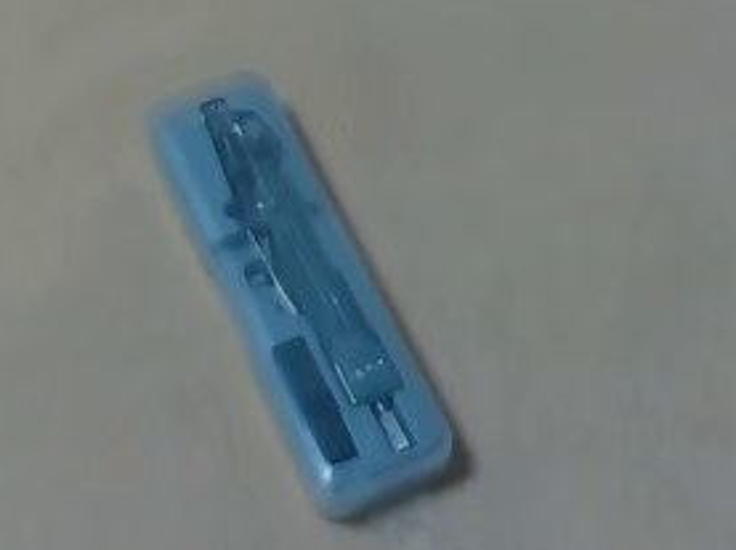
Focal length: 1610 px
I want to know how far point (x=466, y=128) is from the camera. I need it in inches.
17.2 in
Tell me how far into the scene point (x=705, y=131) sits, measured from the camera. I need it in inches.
17.0 in
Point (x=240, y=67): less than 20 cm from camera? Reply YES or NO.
NO
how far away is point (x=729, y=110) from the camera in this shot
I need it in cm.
43.5 cm
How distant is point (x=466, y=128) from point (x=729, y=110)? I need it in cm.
7.2 cm
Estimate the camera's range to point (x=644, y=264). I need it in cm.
41.3 cm
